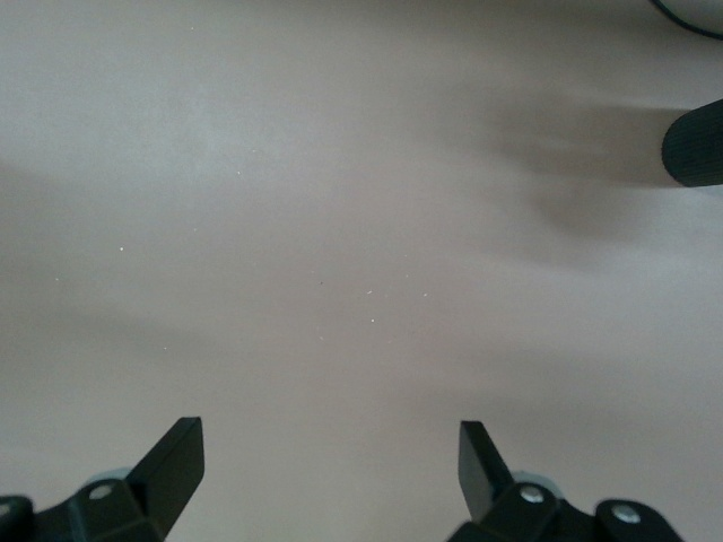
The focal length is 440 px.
1. If I'm looking through this camera, how far away is the spot at pixel 531,353? Write numbers in words.
Fifty-eight centimetres
2. If I'm looking through this camera, how far away is the spot at pixel 651,92? Write numbers in words.
Fifty-four centimetres
3. If I'm looking through this camera, how far away is the spot at pixel 627,298? Write numbers in words.
Fifty-seven centimetres
